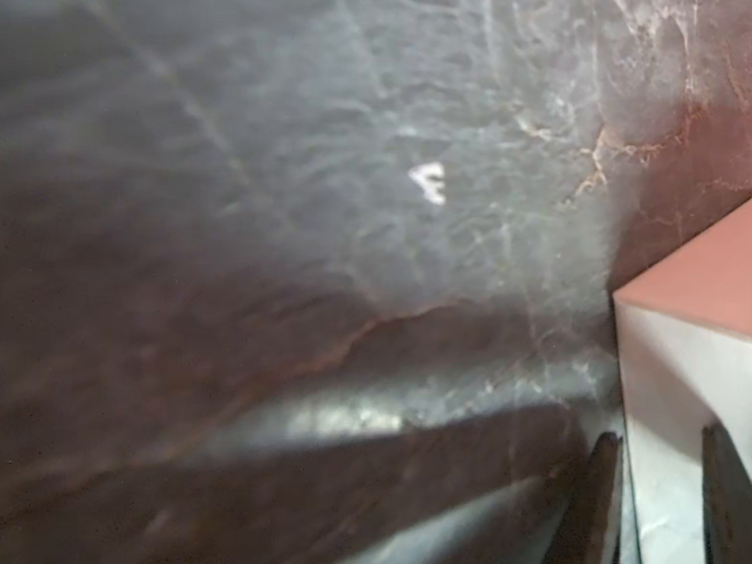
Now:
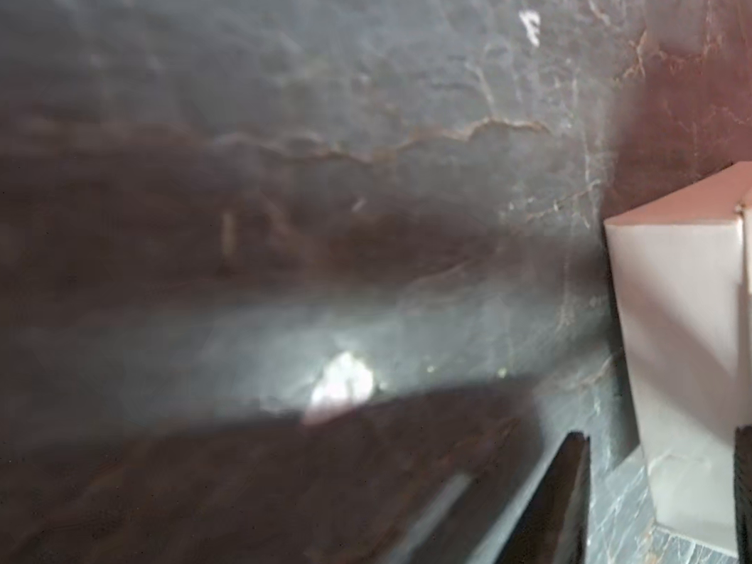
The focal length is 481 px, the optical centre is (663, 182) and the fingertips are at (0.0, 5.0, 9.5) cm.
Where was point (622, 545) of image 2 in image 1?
out of view
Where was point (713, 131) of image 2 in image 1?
[702, 212]
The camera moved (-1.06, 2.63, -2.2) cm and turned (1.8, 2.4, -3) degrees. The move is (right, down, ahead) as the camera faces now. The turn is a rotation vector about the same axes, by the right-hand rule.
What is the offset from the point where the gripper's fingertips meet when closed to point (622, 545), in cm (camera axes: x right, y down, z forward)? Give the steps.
Match in image 1: out of view, so can't triangulate
Depth ~ 12.8 cm
Right of the camera ~ -1.1 cm
Down from the camera ~ 9.1 cm
Offset = (right, down, depth) - fingertips = (-1.1, 9.1, 12.8) - (0.0, 5.0, 9.5) = (-1.1, 4.1, 3.3) cm
Between the fingers? no
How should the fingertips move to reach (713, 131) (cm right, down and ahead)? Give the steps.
Match in image 1: (702, 212)
Lens distortion: small
With the camera's turn undone = (702, 212) rotated by (-1.8, -2.4, 3) degrees = (680, 229)
Parallax in y = 229 - 131 = 98 px
Pixels from centre = 229 - 182 = 47 px
Depth = (focal length * move down - pixels from centre * move ahead) / parallax = (481 * 2.63 - 47 * (-2.2)) / 98 = (1265.03 - (-103.4)) / 98 = 1368.43 / 98 = 14.0 cm
Right of the camera = (x - centre x) * depth / focal length = (713 - 663) * 14.0 / 481 = 1.5 cm
Down from the camera = (y - centre y) * depth / focal length = (131 - 182) * 14.0 / 481 = -1.5 cm
Offset = (right, down, depth) - fingertips = (1.5, -1.5, 14.0) - (0.0, 5.0, 9.5) = (1.5, -6.5, 4.5) cm
Between the fingers? no
